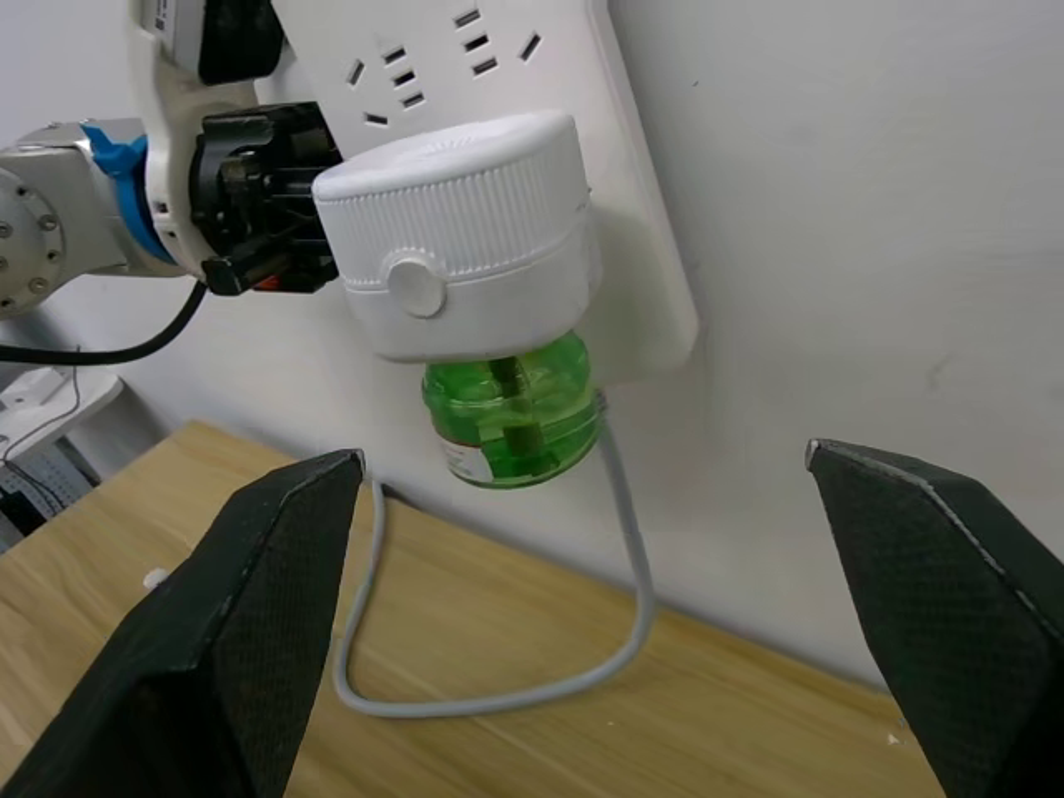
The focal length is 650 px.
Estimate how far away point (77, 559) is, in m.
0.47
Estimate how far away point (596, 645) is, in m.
0.31
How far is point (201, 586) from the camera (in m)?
0.06
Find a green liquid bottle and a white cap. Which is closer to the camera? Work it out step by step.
Green liquid bottle: pixel (549, 433), depth ≈ 15.5 cm
White cap: pixel (459, 233), depth ≈ 11.6 cm
Compare the depths: 11.6 < 15.5
Closer: white cap
